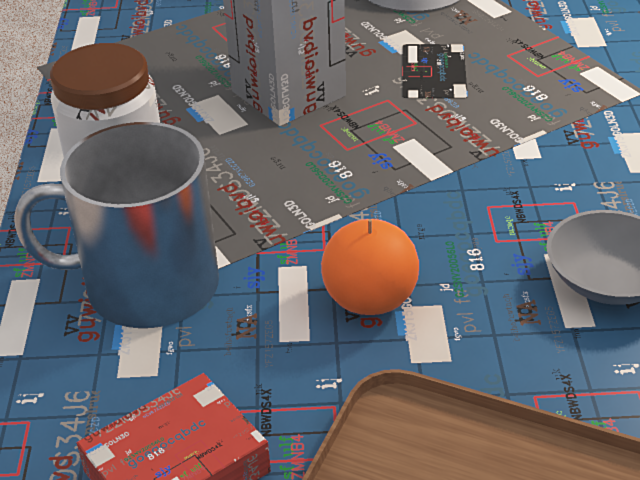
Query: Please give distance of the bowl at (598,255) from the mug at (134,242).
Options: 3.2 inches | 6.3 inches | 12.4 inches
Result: 12.4 inches
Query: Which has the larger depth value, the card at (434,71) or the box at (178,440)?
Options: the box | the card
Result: the card
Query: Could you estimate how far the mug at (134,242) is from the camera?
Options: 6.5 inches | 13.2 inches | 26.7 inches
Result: 26.7 inches
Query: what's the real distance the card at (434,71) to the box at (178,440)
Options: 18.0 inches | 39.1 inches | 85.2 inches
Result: 18.0 inches
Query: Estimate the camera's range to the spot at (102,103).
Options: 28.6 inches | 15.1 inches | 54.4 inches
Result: 28.6 inches
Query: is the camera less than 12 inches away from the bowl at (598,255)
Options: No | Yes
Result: No
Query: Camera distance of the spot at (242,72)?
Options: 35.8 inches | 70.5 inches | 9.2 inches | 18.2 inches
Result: 35.8 inches
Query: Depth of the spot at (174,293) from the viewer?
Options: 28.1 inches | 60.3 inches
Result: 28.1 inches
